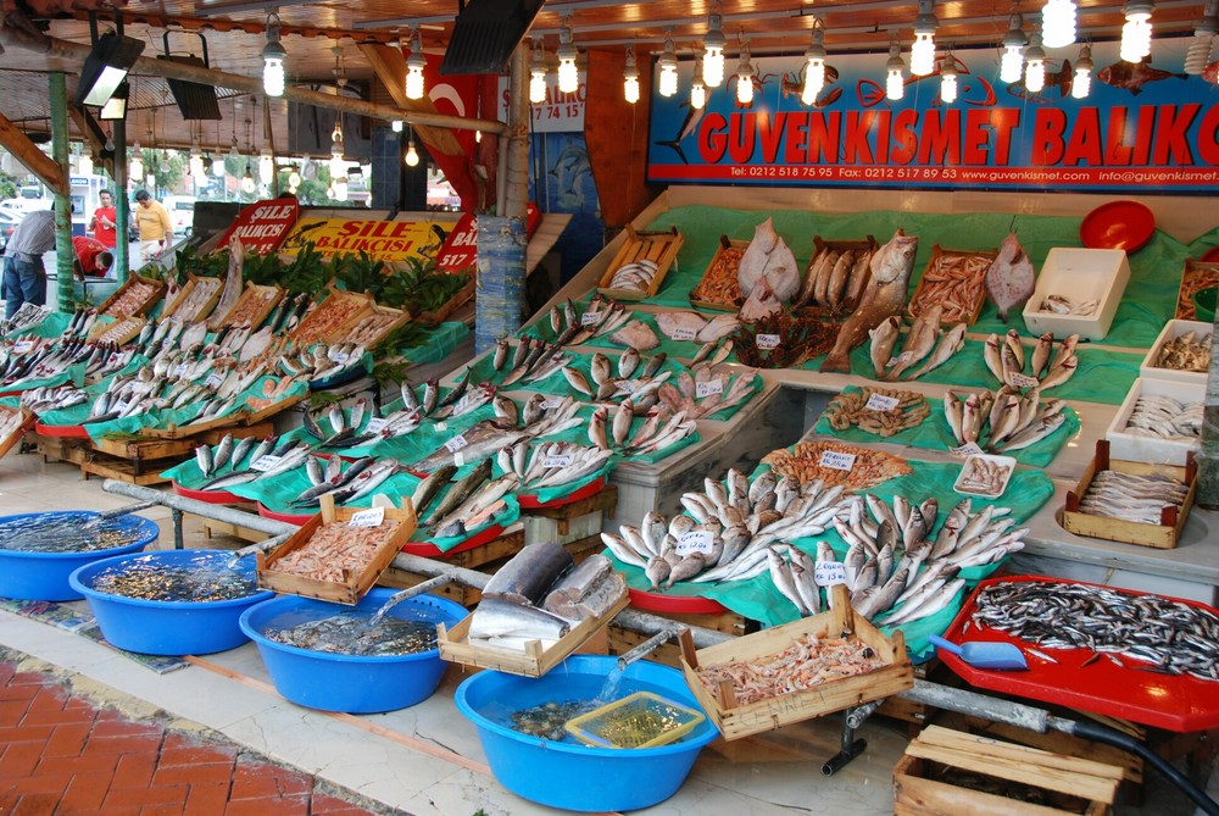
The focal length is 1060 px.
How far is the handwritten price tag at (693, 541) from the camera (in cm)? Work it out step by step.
Opposite edges: (676, 543), (714, 542)
Real size ≈ 18.0 cm
Size in pixels = sqrt((714 - 676)^2 + (543 - 542)^2) = 38 px
Depth = focal length * real size / size in pixels = 1060 * 18.0 / 38 = 502.1 cm
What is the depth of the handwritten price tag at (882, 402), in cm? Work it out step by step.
Opposite edges: (867, 398), (898, 406)
Real size ≈ 19.6 cm
Size in pixels = sqrt((898 - 867)^2 + (406 - 398)^2) = 32 px
Depth = focal length * real size / size in pixels = 1060 * 19.6 / 32 = 649.2 cm
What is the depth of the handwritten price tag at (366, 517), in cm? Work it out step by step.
Opposite edges: (349, 520), (384, 518)
Real size ≈ 17.8 cm
Size in pixels = sqrt((384 - 349)^2 + (520 - 518)^2) = 35 px
Depth = focal length * real size / size in pixels = 1060 * 17.8 / 35 = 539.1 cm
